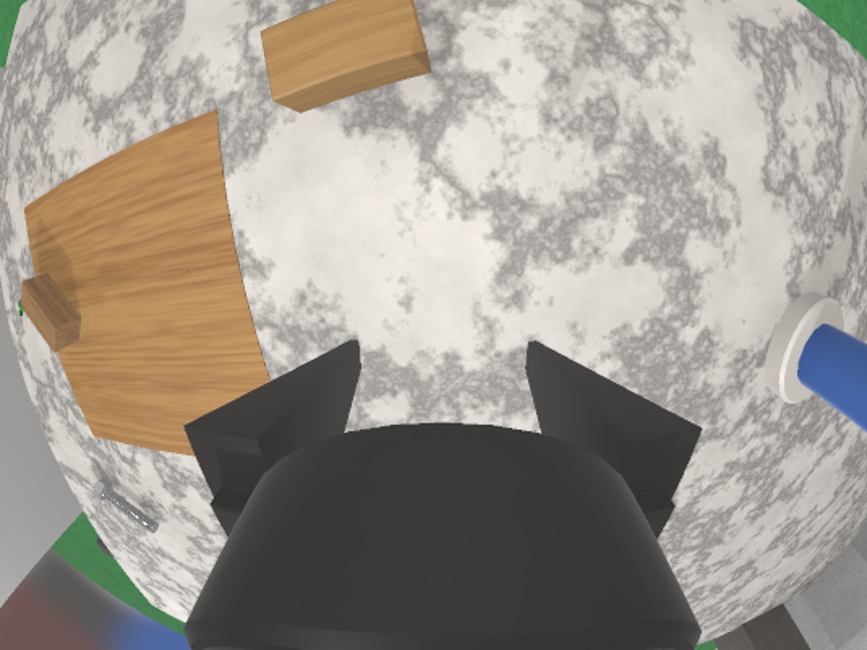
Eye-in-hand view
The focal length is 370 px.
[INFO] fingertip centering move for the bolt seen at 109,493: Left 37.5 cm and down 23.6 cm.
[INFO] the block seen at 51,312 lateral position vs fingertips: Left 32.0 cm.
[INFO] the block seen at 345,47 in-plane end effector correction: Left 4.1 cm and up 12.1 cm.
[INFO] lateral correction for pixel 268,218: Left.
